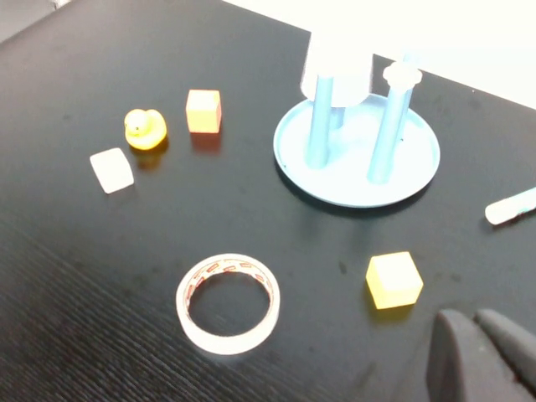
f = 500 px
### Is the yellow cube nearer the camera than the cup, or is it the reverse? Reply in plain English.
The yellow cube, it seems.

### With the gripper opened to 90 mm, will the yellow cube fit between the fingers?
Yes.

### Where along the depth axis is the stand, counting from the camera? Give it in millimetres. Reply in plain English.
I'd say 573 mm.

